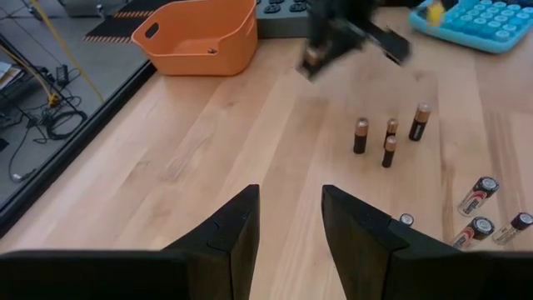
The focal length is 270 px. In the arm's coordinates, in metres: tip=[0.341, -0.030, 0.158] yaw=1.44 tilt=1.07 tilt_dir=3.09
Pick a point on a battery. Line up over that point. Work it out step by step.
Battery: pixel (485, 187)
Spot straight below the gripper: (310, 299)
Gap right in the image ≈ 0.153 m
Gap up in the image ≈ 0.065 m
Image right, in the arm's axes = (cos(yaw), sin(yaw)) = (cos(1.44), sin(1.44)) = (0.130, 0.991)
Image up, in the arm's axes = (-sin(yaw), cos(yaw)) = (-0.991, 0.130)
Move = gap right × image right + gap up × image up = 0.153 × (0.130, 0.991) + 0.065 × (-0.991, 0.130) = (-0.045, 0.160) m
New position = tip + move = (0.341, -0.030) + (-0.045, 0.160) = (0.296, 0.130) m
Distance to move = √((-0.045)² + 0.160²) = 0.166 m
Lined up already (within 0.02 m)? 0.166 ≥ 0.02, so no
